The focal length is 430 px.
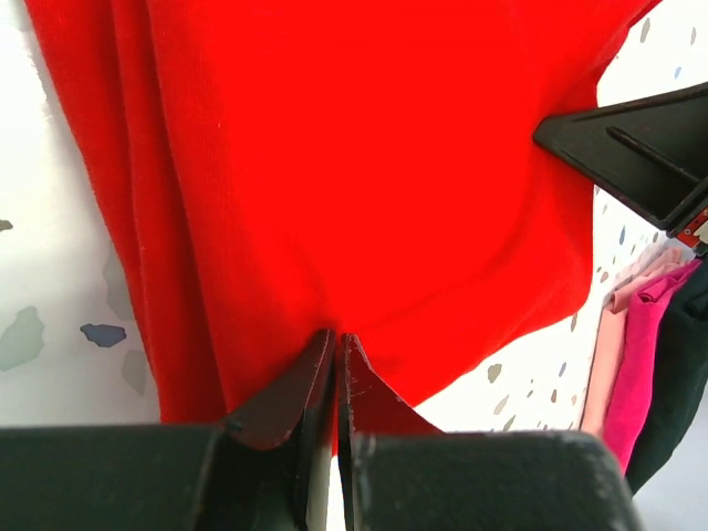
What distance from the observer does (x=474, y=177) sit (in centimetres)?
20.5

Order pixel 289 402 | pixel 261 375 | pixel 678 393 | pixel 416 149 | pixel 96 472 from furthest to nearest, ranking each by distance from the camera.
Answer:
1. pixel 678 393
2. pixel 416 149
3. pixel 261 375
4. pixel 289 402
5. pixel 96 472

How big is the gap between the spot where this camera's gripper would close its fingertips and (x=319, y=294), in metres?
0.017

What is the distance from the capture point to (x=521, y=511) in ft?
0.097

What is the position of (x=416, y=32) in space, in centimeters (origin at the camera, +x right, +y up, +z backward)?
(2.0, 8.8, -15.8)

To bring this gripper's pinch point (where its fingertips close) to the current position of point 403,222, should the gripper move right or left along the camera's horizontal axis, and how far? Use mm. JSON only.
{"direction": "right", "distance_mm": 26}

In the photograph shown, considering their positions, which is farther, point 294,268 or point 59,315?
point 294,268

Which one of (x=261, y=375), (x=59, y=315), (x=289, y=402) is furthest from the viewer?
(x=261, y=375)

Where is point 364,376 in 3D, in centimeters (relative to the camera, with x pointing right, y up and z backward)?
(0.1, -2.5, -10.1)

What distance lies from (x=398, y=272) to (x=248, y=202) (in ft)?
0.272

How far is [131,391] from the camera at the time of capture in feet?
0.407

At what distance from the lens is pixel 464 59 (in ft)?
0.587

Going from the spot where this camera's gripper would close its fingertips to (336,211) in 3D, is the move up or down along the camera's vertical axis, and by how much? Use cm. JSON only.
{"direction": "up", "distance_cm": 4.5}

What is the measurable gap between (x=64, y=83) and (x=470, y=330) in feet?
0.629

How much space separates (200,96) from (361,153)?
66 millimetres

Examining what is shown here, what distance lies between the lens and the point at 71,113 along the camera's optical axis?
3.79 inches

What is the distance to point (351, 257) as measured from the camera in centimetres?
16.7

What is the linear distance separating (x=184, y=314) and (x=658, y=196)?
209 millimetres

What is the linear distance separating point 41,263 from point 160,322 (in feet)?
0.100

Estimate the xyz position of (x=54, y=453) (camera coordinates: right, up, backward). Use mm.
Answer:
(-23, -14, -32)

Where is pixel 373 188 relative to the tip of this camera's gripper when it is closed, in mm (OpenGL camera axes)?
(13, 56, -19)

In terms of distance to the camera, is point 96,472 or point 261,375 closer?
point 96,472

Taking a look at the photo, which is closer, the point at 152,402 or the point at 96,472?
the point at 96,472

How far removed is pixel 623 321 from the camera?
0.407 m

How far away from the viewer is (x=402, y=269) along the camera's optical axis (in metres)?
0.189

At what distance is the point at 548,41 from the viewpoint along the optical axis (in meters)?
0.208
